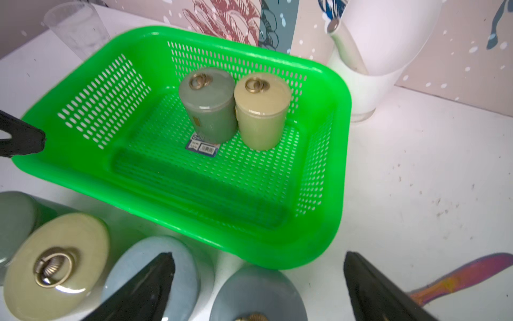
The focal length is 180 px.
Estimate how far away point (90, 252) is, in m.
0.158
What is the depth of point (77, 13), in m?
0.348
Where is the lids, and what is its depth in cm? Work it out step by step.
Location: (274, 93)
Opposite edges: (234, 94), (291, 94)
Size in the image = 291 − 234 = 57 px
Actual size ≈ 7.9 cm
Depth = focal length × actual size / size in the image = 180 × 7.9 / 57 = 24.9 cm
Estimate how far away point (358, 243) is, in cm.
25.3
